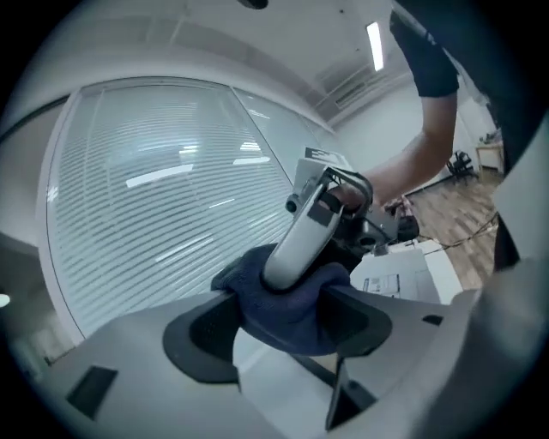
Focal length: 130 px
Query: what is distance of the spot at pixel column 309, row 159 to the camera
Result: 14.5cm
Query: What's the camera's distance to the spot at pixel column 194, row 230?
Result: 38.7cm
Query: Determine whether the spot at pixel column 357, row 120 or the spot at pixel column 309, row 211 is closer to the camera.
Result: the spot at pixel column 309, row 211
